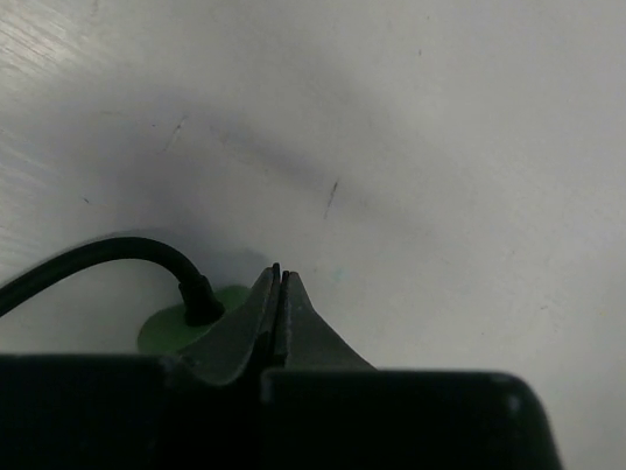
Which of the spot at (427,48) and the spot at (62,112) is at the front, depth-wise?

spot at (62,112)

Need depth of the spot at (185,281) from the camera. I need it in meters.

0.151

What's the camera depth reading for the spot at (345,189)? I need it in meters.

0.182

